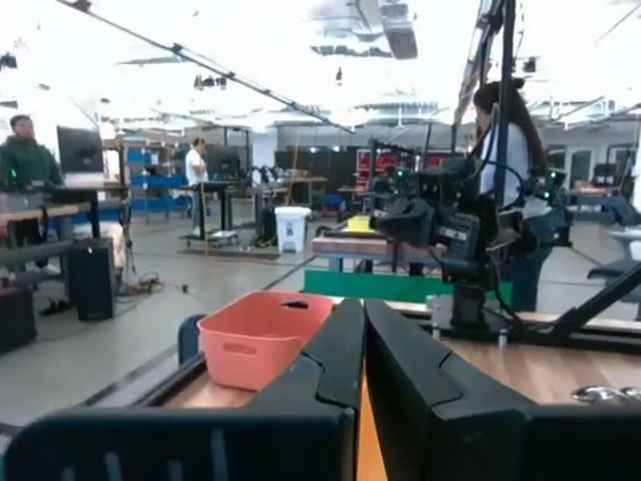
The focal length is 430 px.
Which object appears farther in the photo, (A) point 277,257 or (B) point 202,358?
(A) point 277,257

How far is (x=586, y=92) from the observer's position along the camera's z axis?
489.7 centimetres

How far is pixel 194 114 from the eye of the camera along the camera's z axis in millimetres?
5640

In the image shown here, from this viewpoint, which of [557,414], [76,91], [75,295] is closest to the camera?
[557,414]

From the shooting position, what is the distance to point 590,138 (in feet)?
16.43

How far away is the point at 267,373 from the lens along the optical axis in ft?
1.73

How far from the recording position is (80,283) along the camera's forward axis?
11.081 feet

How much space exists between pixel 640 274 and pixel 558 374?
21.2 cm

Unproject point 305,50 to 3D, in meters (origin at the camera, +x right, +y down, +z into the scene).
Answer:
(-0.192, -2.392, 5.446)

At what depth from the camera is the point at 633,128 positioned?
190.84 inches

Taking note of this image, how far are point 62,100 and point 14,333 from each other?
3.27m

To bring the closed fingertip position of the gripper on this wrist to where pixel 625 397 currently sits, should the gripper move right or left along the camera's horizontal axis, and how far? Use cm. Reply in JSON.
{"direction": "right", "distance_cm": 36.9}

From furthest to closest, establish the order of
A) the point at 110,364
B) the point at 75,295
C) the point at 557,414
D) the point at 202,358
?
the point at 75,295 > the point at 110,364 > the point at 202,358 > the point at 557,414

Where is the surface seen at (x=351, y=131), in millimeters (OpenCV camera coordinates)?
(409, -1415, 5642)

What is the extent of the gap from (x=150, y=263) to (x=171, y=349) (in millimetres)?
2542

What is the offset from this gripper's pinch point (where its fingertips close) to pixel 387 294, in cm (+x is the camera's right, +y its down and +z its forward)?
(24.5, 18.6, 153.5)

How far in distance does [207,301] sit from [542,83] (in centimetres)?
445.2

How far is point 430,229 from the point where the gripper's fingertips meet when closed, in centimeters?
51.4

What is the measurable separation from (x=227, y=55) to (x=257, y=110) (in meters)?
0.77

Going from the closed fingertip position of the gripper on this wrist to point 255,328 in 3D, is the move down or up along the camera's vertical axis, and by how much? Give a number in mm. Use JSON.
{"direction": "down", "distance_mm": 123}

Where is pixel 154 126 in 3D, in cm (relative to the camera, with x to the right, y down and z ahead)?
(-214.8, -147.5, 560.4)

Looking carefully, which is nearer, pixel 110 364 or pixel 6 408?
pixel 6 408

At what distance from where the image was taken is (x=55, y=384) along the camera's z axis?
92.71 inches

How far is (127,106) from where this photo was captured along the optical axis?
18.046 feet

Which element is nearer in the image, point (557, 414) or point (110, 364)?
point (557, 414)

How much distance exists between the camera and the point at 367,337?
0.283 feet

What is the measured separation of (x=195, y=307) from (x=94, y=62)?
3528 mm
